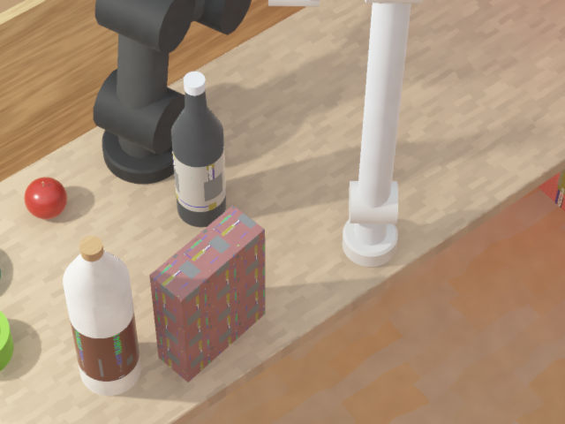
Estimate depth: the bottle at (199,157). Answer in meters.
Estimated at 2.29 m.
Ranking the point at (64,11) and the point at (3,356) by distance from the camera, which comes out farther?
The point at (64,11) is further.
So how far away from us is the point at (89,382) in this picture in meters?
It's 2.25 m away.
